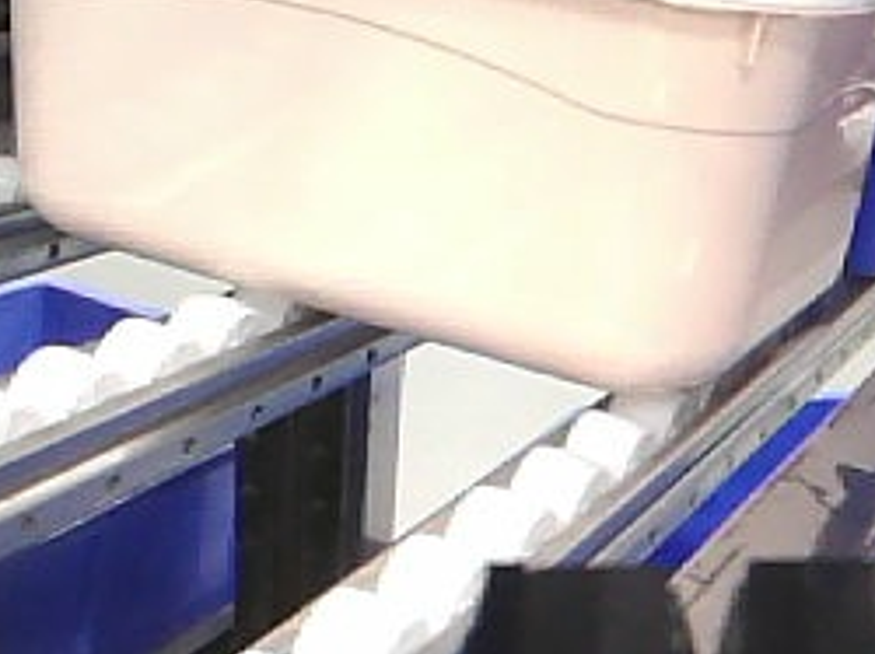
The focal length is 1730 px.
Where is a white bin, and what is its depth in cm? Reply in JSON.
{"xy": [495, 99], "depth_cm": 52.6}
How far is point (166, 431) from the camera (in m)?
0.523
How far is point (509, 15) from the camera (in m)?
0.513
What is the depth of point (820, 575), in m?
0.111
